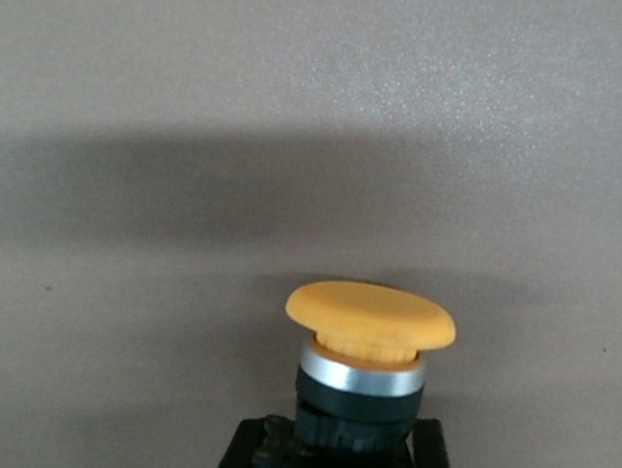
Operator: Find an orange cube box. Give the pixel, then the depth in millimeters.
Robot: Not in view
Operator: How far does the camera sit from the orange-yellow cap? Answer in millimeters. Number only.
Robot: 133
